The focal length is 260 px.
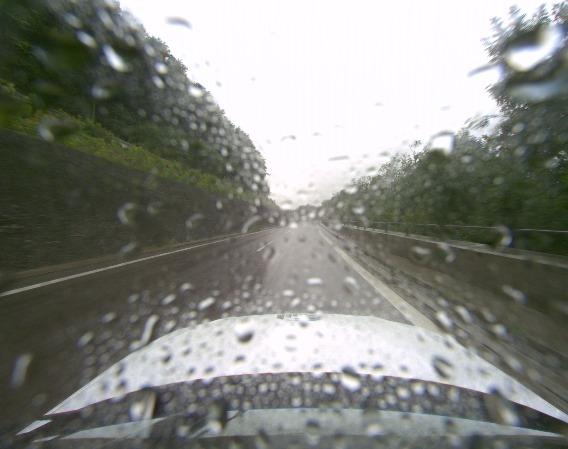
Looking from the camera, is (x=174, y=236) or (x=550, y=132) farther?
(x=174, y=236)

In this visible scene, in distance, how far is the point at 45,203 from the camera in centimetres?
879

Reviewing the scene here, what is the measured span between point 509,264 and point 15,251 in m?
11.5

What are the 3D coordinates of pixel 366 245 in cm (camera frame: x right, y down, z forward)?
(419, 101, 1274)

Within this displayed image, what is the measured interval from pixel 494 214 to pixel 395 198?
141ft

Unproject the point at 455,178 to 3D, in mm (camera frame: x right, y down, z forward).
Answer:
(9478, -2538, 13671)

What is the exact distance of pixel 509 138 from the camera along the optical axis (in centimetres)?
771

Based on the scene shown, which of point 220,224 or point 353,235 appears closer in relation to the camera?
point 353,235

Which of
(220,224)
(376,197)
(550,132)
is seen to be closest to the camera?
(550,132)

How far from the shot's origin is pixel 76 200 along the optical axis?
10.0 metres

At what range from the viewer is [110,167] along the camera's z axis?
40.8 feet

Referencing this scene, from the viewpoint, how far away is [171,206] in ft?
56.8

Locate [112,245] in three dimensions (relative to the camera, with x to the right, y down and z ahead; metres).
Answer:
(-7.04, 0.84, 10.87)

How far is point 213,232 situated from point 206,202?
11.0ft

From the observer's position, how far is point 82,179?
10.7 metres

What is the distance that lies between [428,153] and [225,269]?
17692 millimetres

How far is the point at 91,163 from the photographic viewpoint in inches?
453

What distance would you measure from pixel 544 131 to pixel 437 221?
26.6 ft

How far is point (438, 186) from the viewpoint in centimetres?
1430

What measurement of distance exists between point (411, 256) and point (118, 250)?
11.4 metres

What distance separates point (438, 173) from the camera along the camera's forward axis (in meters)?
14.4

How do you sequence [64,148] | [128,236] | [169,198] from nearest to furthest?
[64,148], [128,236], [169,198]

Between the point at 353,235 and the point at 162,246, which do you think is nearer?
the point at 162,246
